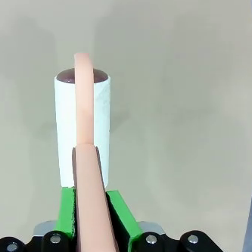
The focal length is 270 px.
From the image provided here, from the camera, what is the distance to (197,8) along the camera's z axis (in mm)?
306

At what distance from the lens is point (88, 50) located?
12.36 inches

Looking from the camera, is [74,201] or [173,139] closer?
[74,201]

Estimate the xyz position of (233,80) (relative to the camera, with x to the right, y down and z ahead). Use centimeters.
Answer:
(13.7, -5.8, 33.1)

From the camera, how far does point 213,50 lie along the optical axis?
1.050 feet

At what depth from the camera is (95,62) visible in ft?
1.043

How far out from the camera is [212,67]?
0.325 metres

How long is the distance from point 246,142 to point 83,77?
26.9cm

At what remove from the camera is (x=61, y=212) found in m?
0.120

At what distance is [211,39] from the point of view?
316mm

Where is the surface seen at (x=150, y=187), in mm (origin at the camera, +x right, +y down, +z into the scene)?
(33, 82, 362)

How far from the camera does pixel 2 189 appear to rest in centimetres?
35.5

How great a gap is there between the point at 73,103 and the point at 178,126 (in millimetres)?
187

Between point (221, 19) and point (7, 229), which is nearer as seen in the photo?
point (221, 19)

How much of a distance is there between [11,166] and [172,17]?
0.282 meters

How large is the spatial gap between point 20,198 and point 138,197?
165mm

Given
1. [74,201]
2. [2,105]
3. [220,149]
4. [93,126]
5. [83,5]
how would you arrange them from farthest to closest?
1. [220,149]
2. [2,105]
3. [83,5]
4. [93,126]
5. [74,201]
